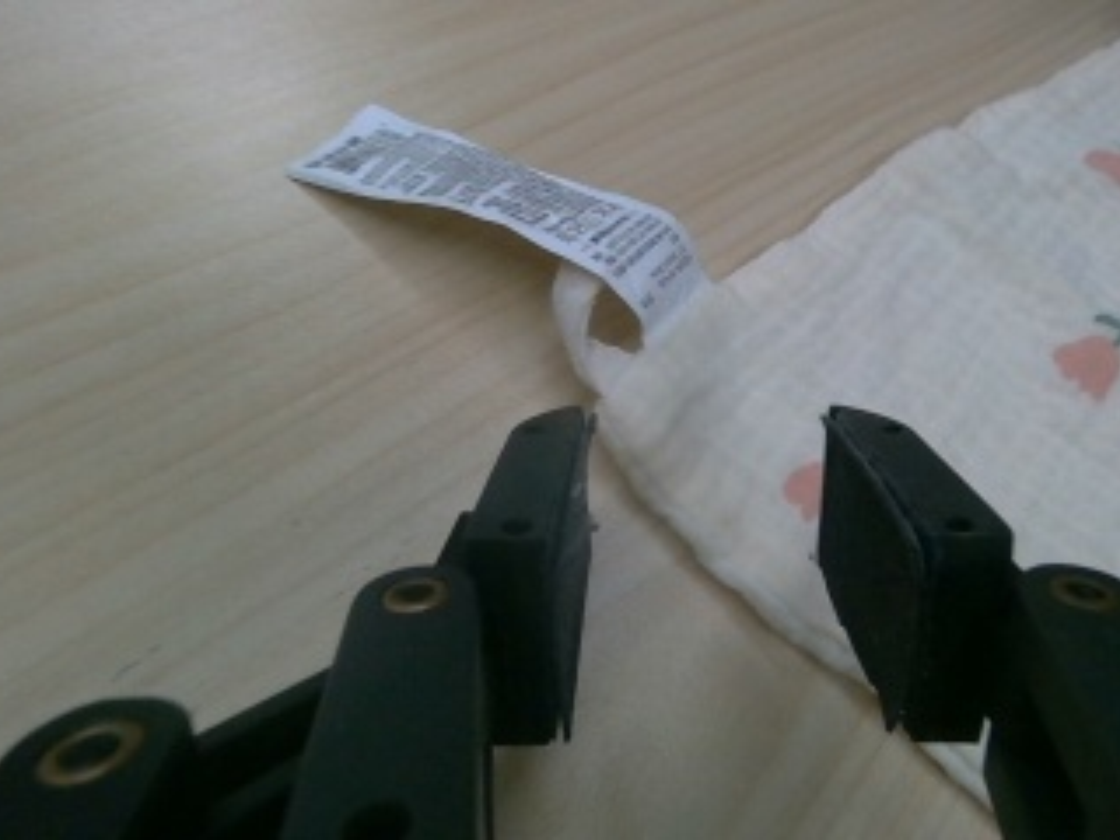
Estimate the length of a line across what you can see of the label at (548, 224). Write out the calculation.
True size ≈ 8.8 cm
Endpoints: (340, 134), (696, 289)
Apparent size = √((696 - 340)² + (289 - 134)²) = 388 px
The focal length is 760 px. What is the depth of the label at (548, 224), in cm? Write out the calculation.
Depth = focal length · true size / apparent size = 760 · 8.8 / 388 = 17.2 cm
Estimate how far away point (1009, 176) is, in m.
0.212
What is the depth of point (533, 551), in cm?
7.2
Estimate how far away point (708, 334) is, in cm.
15.9
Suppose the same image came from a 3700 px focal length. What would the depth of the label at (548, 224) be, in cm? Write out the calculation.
Depth = focal length · true size / apparent size = 3700 · 8.8 / 388 = 83.9 cm
